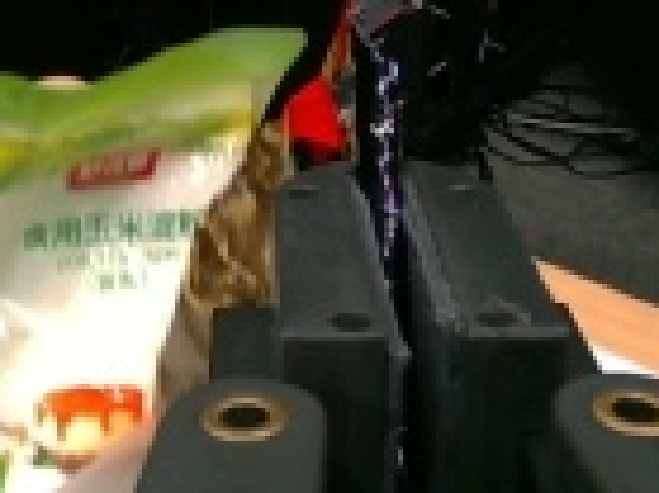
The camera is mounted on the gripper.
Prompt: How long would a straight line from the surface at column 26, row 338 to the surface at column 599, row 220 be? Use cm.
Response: It's about 155.3 centimetres.

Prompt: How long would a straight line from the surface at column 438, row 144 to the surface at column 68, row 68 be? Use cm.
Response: It's about 70.6 centimetres.

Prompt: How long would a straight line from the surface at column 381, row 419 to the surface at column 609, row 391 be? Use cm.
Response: It's about 1.7 centimetres.

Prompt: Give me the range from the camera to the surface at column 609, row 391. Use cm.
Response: About 7.4 centimetres.

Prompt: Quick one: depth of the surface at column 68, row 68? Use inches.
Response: Somewhere near 66.3 inches.

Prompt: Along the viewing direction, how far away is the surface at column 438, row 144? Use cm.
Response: That's 196.4 centimetres.

